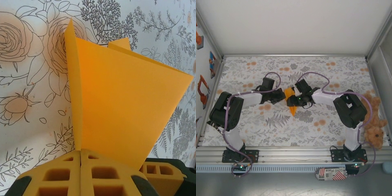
Counting only the direction the gripper points, the folded sheet at (124,106) is ahead of the jaw tips by 2.0 cm.
Along its own axes, the gripper should go toward the folded sheet at (124,106) by 2.7 cm to the right and 2.4 cm up.
